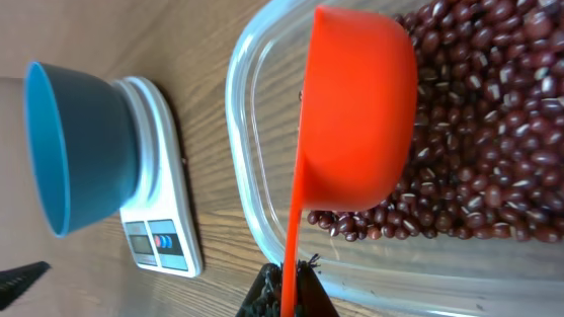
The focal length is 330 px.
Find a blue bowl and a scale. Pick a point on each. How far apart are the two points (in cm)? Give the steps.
Blue bowl: at (82, 146), depth ≈ 26.4 cm
Scale: at (154, 213), depth ≈ 34.5 cm
Difference in the image plane ≈ 7.1 cm
Depth difference = 34.5 − 26.4 = 8.1 cm
Straight-line distance = √(difference in the image plane² + depth difference²) = √(7.1² + 8.1²) = 10.8 cm
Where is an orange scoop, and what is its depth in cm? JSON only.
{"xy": [359, 91], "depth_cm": 9.2}
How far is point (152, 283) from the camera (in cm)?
43.1
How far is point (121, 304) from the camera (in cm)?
53.2
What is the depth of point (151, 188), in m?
0.329
